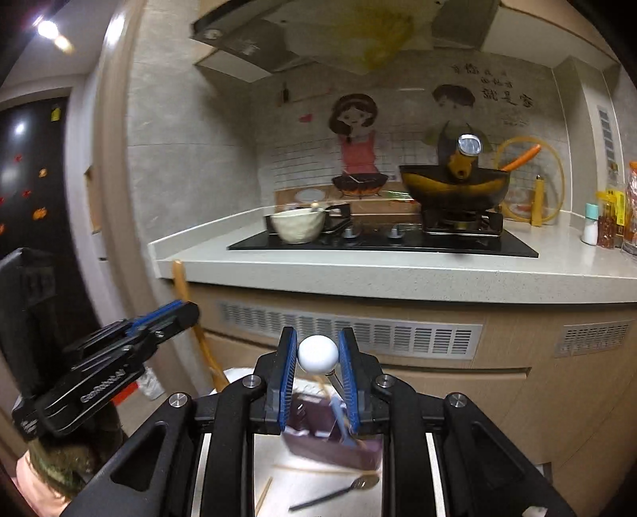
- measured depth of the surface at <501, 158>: 639mm
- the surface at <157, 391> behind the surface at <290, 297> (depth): 612mm
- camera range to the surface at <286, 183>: 1010mm
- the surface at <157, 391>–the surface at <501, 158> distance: 2030mm
